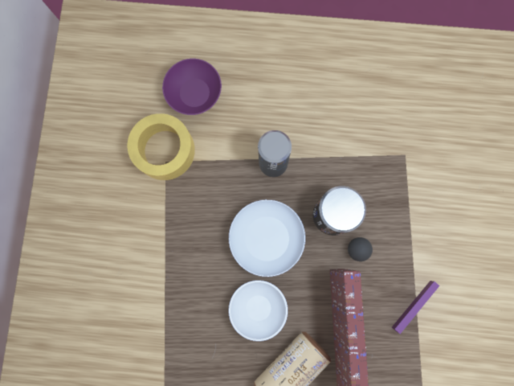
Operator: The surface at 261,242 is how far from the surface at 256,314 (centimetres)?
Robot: approximately 12.6 cm
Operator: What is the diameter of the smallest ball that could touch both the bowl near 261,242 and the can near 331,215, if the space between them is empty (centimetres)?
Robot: approximately 2.5 cm
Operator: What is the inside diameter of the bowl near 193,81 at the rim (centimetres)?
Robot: approximately 10.4 cm
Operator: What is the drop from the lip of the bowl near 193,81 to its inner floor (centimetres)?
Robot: approximately 3.1 cm
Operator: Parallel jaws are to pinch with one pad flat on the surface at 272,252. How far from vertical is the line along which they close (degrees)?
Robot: approximately 0°
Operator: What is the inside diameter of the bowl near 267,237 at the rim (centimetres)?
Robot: approximately 12.9 cm
